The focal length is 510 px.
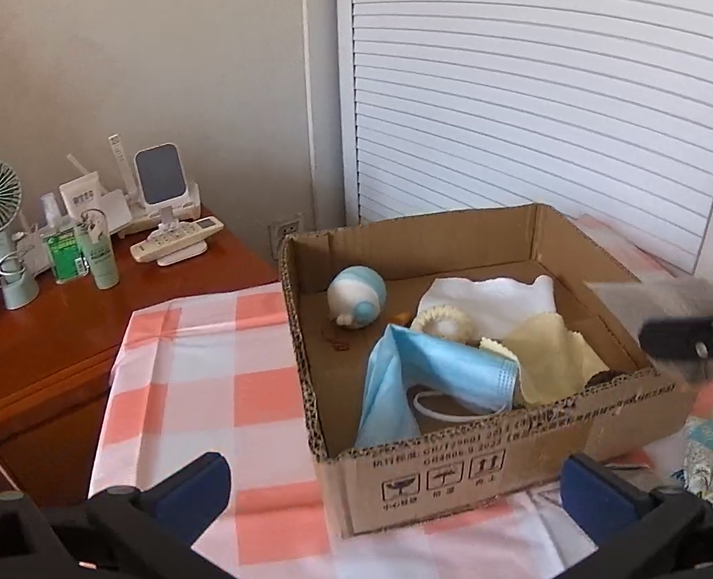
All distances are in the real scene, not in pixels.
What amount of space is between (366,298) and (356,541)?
0.178m

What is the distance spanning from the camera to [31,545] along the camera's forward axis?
6.4 centimetres

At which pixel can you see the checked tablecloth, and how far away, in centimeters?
[196, 371], 39.3 centimeters

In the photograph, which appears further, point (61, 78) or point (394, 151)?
point (394, 151)

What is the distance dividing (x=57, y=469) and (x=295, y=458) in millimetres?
401

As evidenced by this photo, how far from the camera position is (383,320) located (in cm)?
41.1

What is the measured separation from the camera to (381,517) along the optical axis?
10.04 inches

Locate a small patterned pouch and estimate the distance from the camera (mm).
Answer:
[707,453], 255 mm

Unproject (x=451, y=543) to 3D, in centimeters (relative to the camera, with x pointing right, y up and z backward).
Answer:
(5.2, -14.1, -25.7)

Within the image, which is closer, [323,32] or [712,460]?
[712,460]

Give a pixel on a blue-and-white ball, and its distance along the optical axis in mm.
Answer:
(357, 297), 379 mm

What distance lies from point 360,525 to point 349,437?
0.209ft

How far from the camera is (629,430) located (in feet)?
0.883

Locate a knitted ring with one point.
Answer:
(446, 323)

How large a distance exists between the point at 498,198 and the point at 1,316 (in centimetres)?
73.4

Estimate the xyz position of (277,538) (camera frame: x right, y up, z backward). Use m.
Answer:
(-0.048, -0.141, -0.267)

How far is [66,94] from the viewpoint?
0.701 meters

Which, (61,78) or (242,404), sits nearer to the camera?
(242,404)

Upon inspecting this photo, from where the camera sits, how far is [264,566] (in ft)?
0.824

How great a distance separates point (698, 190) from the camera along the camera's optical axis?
45.3 cm

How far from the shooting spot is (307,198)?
107.6 cm
